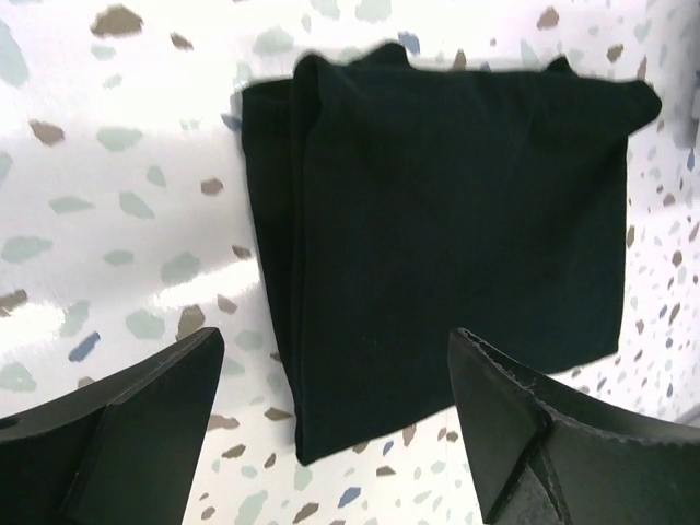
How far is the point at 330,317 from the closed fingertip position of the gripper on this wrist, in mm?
69

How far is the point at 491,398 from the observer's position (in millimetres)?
102

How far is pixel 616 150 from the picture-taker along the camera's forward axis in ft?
0.937

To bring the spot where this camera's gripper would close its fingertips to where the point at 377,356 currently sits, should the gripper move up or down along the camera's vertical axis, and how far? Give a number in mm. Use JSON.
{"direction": "down", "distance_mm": 27}

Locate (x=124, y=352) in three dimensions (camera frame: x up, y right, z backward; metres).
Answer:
(-0.041, -0.110, -0.200)

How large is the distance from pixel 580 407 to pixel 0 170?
0.682 ft

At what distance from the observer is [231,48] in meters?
0.191

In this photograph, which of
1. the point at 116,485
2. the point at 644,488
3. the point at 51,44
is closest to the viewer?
the point at 644,488

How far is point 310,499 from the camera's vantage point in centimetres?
27.8

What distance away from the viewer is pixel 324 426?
245mm

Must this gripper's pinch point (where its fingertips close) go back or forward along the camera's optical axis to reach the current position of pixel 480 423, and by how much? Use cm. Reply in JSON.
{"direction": "back", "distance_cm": 3.8}

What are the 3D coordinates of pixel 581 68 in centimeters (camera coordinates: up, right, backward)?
(14.0, 15.9, -30.0)

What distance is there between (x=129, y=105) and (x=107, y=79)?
1.2 centimetres

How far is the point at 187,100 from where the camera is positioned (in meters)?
0.187

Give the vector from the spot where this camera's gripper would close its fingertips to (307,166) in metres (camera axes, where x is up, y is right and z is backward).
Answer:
(0.066, -0.013, -0.032)

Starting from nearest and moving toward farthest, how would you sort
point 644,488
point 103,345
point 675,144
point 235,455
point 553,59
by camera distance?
point 644,488, point 103,345, point 235,455, point 553,59, point 675,144

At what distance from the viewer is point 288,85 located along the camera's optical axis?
0.198 metres

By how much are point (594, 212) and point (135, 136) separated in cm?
27.8

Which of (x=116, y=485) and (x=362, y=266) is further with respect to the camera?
(x=362, y=266)

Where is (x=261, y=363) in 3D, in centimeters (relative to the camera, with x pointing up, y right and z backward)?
(-5.4, -5.3, -23.7)

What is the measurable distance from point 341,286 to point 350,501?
0.571ft

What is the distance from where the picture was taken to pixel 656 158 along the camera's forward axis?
1.222ft

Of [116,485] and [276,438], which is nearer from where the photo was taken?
[116,485]

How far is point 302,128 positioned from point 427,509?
1.012 ft

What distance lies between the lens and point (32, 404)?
0.187 m

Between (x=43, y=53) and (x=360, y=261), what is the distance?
155 mm
